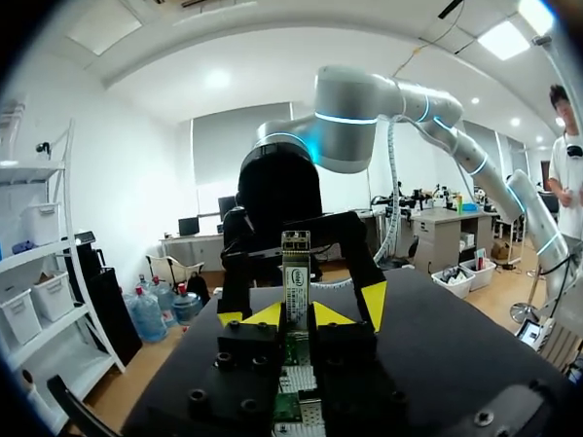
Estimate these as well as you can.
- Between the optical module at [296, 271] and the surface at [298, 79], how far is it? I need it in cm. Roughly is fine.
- 280 cm
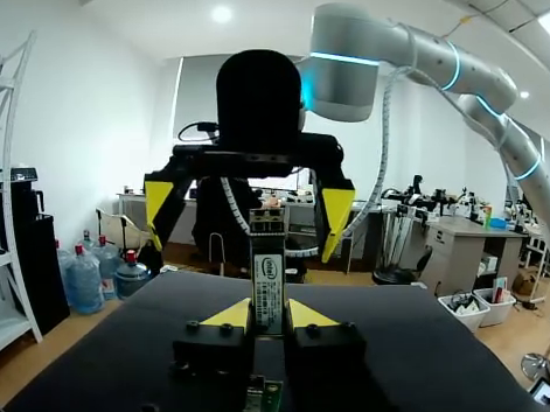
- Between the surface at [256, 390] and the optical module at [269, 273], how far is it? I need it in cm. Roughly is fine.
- 7 cm
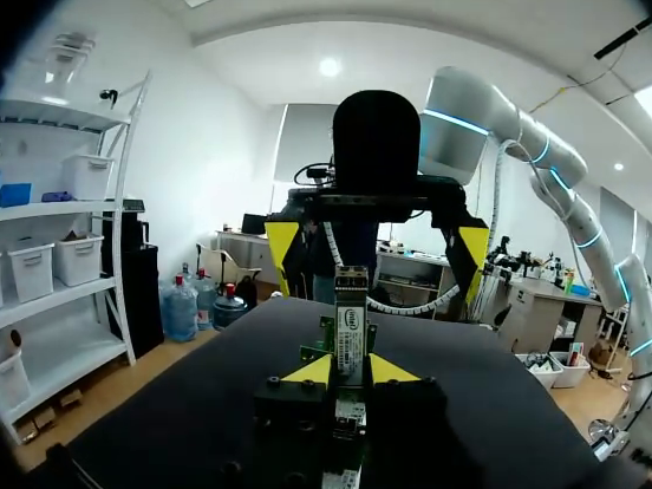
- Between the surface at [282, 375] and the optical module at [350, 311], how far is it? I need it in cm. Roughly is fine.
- 32 cm
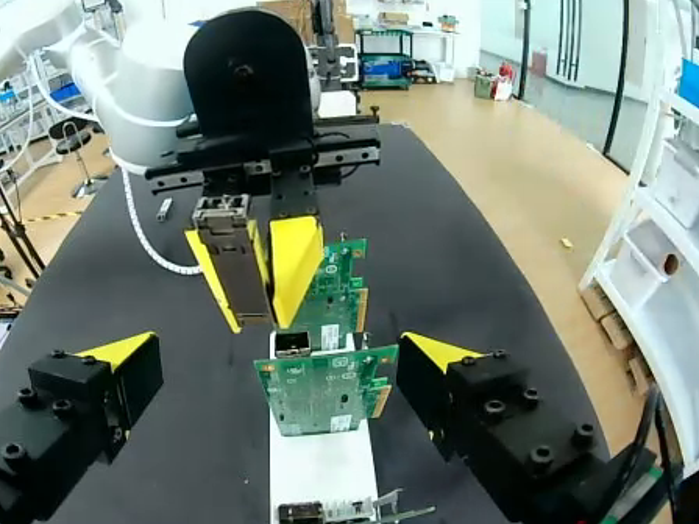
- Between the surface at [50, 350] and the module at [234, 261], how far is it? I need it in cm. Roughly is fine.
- 38 cm
